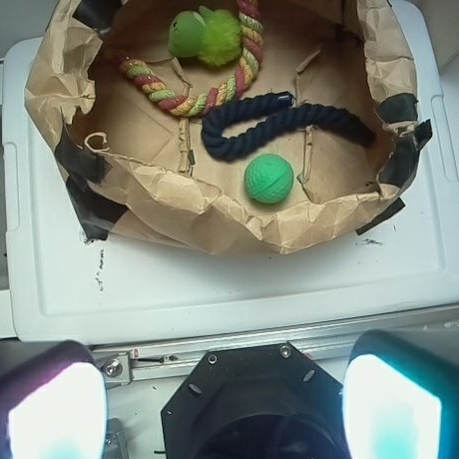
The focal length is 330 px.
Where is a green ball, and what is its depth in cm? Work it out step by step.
Position in the image: (267, 174)
Edge pixels: (244, 178), (293, 178)
Size in pixels = 293 - 244 = 49 px
Physical size ~ 4.0 cm
Depth = focal length * physical size / size in pixels = 330 * 4.0 / 49 = 26.9 cm
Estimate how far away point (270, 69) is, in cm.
30.2
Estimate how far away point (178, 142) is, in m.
0.302
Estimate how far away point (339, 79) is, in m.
0.297
